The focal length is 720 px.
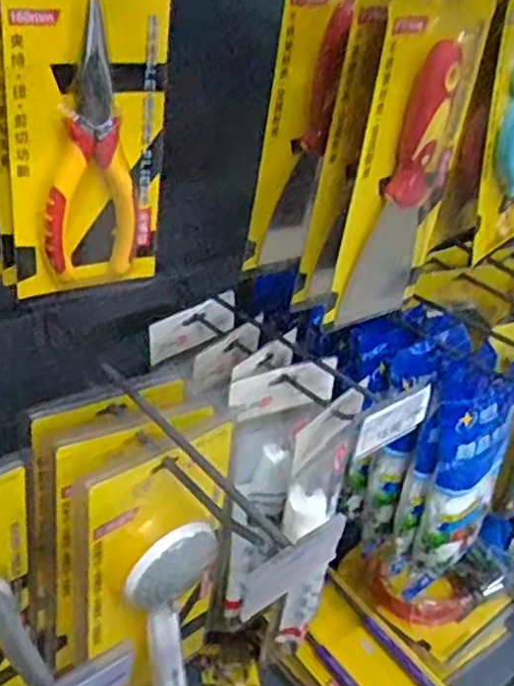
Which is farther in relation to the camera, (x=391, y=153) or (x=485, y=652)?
(x=485, y=652)

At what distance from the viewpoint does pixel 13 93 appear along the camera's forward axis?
37.6cm

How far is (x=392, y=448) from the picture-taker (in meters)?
0.759

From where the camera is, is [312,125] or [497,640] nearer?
[312,125]

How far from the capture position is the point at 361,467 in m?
0.795

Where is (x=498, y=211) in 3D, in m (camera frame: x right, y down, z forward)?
(0.198, -0.108, 0.590)

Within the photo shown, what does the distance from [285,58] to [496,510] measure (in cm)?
70.8

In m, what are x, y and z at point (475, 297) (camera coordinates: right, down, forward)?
(0.276, -0.057, 0.913)

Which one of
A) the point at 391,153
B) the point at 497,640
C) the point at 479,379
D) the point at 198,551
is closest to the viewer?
the point at 391,153

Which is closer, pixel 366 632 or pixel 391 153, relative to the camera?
pixel 391 153

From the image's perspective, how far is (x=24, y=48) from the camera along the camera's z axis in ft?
1.216

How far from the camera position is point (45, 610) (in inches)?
26.18

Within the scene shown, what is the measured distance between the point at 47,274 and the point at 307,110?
0.231 metres

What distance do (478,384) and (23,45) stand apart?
51.0 cm

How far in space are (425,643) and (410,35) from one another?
2.686 ft

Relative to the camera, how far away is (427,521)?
75.0 centimetres

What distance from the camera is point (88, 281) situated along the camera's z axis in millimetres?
458

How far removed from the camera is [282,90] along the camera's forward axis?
0.520 m

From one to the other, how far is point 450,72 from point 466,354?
341mm

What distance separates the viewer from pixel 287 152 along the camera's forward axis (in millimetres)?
550

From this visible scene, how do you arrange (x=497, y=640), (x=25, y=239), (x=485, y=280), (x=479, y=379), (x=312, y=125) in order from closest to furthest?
(x=25, y=239), (x=312, y=125), (x=479, y=379), (x=485, y=280), (x=497, y=640)

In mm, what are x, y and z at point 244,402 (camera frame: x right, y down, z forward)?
(-11, 53, 653)

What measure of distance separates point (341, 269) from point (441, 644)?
0.709m
